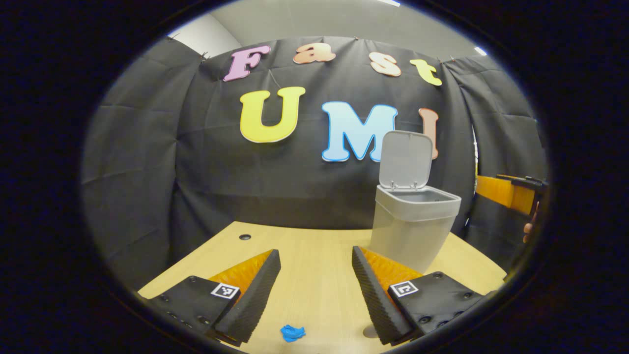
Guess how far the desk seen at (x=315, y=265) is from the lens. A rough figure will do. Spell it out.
eighteen inches
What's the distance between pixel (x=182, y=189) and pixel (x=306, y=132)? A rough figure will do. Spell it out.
thirty-five inches
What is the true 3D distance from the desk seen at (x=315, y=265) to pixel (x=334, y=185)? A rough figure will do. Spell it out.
sixteen inches
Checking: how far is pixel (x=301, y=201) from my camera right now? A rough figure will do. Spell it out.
thirty inches
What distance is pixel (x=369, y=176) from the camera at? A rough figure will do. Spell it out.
twenty-eight inches
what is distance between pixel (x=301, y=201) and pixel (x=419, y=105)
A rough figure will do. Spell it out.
thirty-five inches
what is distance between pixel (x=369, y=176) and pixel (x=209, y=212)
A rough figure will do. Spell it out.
thirty-seven inches
